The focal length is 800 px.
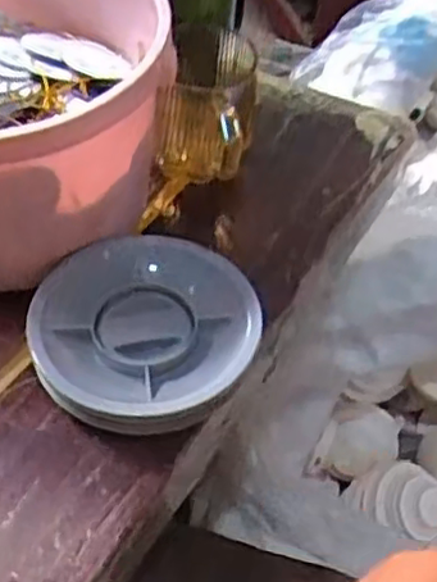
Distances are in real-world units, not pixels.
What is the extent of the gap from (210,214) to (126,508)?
0.25 metres

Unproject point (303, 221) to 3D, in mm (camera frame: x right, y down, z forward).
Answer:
(60, -48, 606)

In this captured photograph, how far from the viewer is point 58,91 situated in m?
0.54

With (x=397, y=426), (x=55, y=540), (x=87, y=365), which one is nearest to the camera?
(x=55, y=540)

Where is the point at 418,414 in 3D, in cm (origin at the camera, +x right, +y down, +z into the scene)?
(21.0, 13.4, 86.6)

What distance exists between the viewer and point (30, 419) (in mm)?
472

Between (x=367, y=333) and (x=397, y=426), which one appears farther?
(x=397, y=426)

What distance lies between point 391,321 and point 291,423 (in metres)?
0.13

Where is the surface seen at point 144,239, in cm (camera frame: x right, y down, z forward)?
(-4.8, -3.2, 51.6)

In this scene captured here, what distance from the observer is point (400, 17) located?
127.5 cm

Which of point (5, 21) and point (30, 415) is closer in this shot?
point (30, 415)

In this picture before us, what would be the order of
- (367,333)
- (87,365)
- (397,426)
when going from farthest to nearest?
(397,426)
(367,333)
(87,365)

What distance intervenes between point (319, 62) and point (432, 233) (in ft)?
2.05

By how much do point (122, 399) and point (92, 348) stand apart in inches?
1.93

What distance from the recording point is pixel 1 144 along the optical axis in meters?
0.43

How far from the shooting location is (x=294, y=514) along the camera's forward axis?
64.5 cm

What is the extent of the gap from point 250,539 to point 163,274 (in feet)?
0.91

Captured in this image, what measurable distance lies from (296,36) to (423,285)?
1668 millimetres

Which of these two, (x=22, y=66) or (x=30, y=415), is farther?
(x=22, y=66)

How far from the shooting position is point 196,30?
1.985 feet

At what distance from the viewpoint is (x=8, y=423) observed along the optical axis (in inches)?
18.53

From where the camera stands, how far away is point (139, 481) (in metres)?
0.44

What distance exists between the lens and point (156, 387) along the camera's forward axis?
453mm
